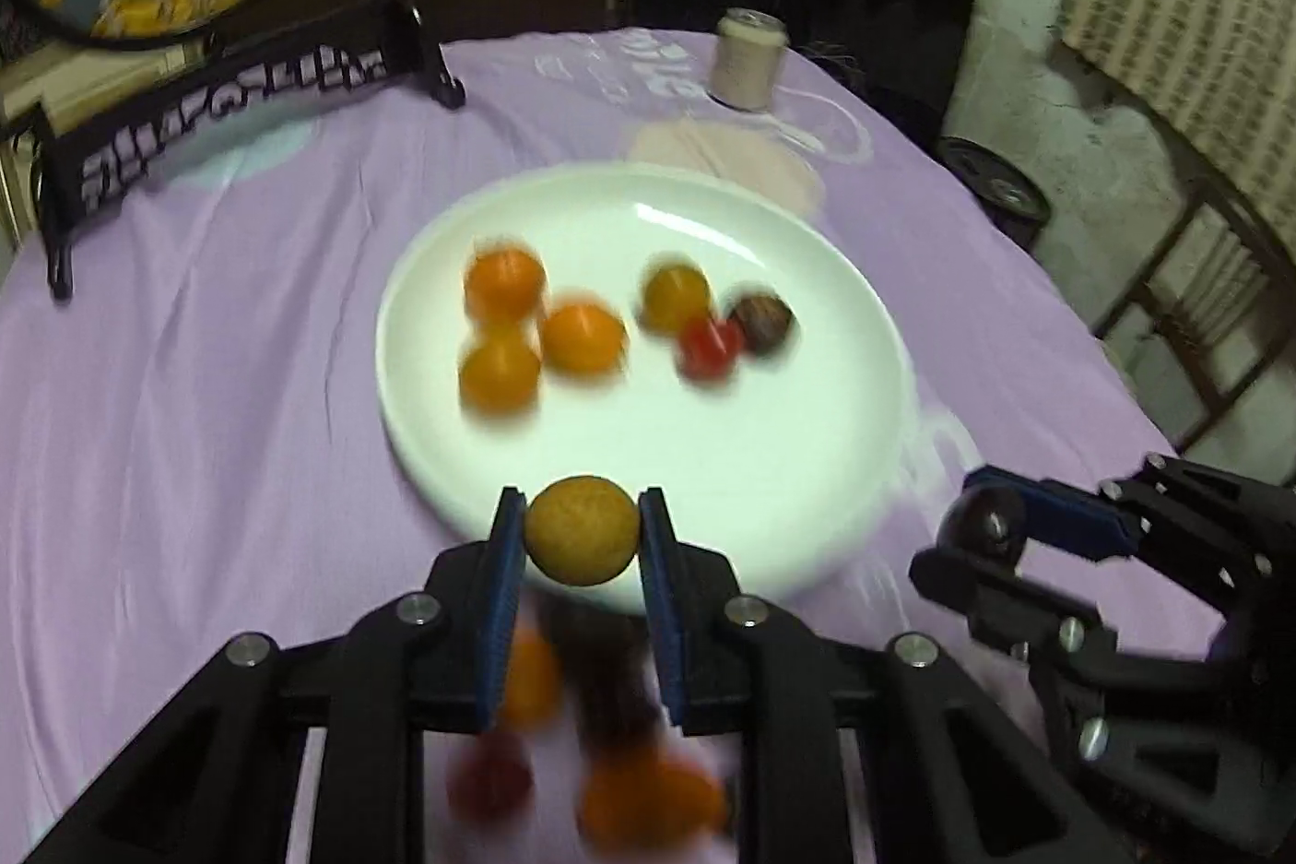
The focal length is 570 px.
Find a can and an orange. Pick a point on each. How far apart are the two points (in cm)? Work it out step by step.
Can: at (750, 37), depth ≈ 42.9 cm
Orange: at (504, 278), depth ≈ 26.3 cm
Difference in the image plane ≈ 31.1 cm
Depth difference = 42.9 − 26.3 = 16.6 cm
Distance = √(difference in the image plane² + depth difference²) = √(31.1² + 16.6²) = 35.3 cm
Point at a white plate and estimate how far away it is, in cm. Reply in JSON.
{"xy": [775, 470], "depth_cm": 24.1}
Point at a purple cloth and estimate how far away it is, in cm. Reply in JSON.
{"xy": [166, 470], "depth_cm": 21.9}
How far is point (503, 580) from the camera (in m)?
0.090
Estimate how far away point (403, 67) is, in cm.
47.1
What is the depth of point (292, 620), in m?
0.187
